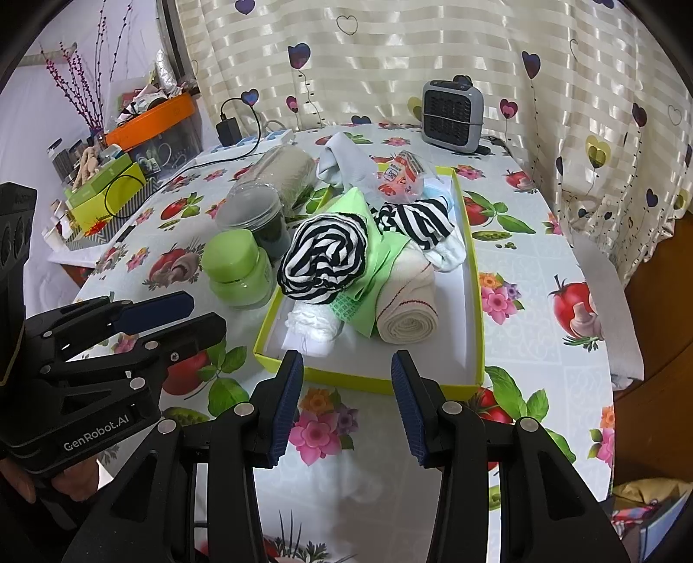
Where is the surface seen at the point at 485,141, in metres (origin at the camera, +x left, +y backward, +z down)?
(-0.311, -0.461, -0.330)

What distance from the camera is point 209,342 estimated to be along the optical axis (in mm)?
131

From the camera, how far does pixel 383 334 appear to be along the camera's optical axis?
181 millimetres

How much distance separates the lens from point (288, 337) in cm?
20.6

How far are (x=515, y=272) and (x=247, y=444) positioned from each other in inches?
10.34

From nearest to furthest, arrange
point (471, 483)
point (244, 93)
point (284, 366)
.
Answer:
point (471, 483)
point (284, 366)
point (244, 93)

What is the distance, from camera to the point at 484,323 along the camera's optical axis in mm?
198

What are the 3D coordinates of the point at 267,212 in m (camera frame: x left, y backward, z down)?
(0.072, -0.236, -0.073)

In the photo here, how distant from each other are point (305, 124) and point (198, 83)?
0.34 m

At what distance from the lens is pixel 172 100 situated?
451 mm

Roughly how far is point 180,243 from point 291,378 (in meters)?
0.34

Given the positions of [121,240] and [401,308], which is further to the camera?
[121,240]

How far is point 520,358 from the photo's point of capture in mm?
172

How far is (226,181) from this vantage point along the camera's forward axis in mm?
443

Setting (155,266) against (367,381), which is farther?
(155,266)

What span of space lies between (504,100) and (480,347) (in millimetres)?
593

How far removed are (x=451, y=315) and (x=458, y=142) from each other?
359 mm

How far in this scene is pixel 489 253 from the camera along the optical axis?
24.5cm

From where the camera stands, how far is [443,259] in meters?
0.21

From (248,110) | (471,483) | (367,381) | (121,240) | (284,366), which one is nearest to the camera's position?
(471,483)

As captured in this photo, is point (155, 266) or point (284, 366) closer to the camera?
point (284, 366)

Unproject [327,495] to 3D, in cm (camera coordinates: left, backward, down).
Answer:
(1.1, -13.4, 13.2)

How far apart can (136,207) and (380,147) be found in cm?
58.8
